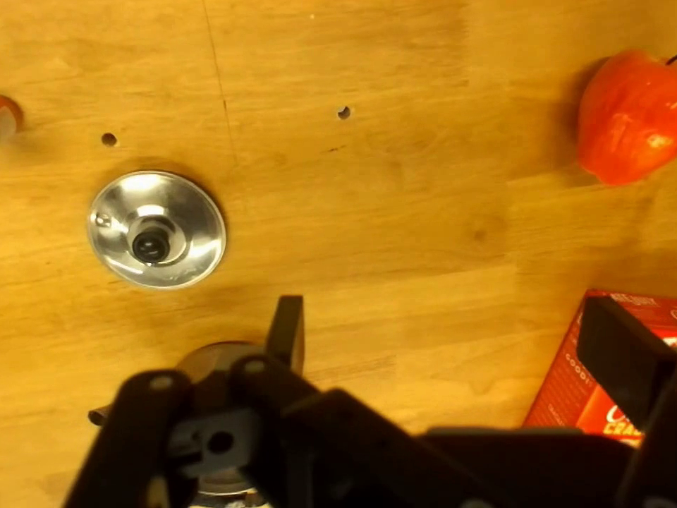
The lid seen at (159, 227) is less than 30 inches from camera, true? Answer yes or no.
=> yes
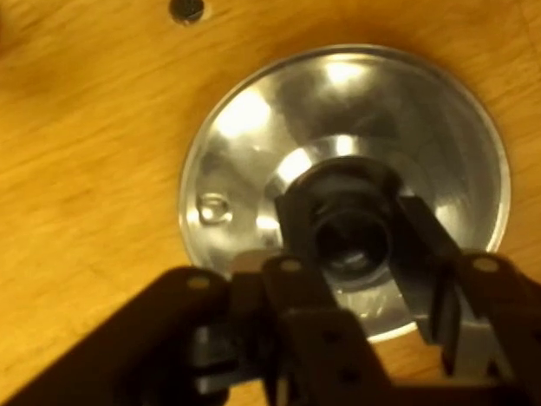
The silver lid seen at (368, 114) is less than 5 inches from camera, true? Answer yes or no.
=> no
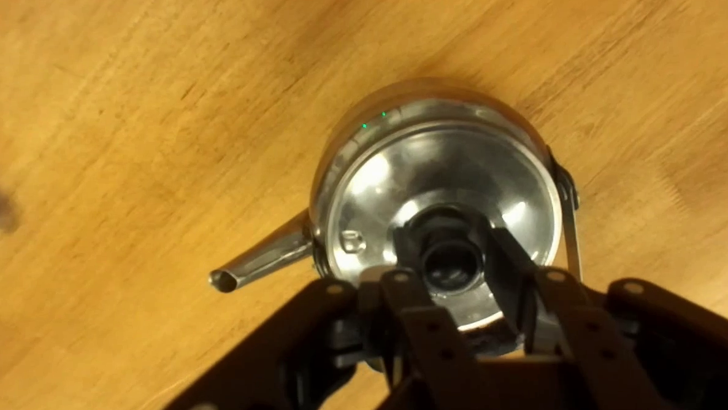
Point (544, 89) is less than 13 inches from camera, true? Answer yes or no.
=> yes
